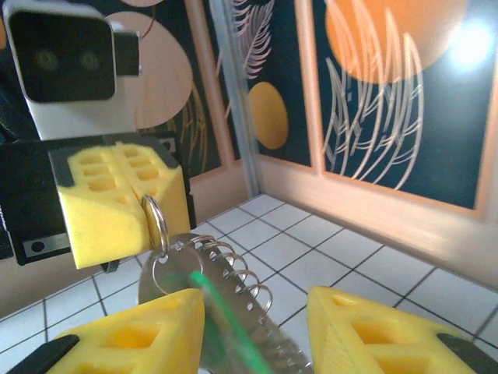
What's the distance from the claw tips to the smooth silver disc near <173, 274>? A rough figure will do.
0.03 m.

